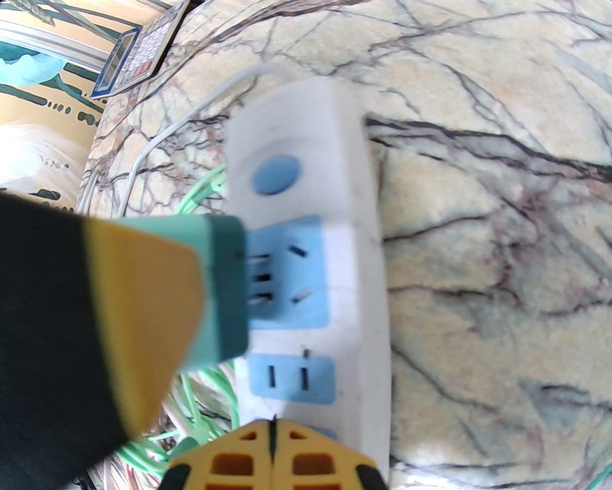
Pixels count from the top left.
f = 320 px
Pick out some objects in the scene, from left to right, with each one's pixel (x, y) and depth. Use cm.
- calculator: [139, 53]; 35.1 cm
- white power strip: [300, 181]; 10.2 cm

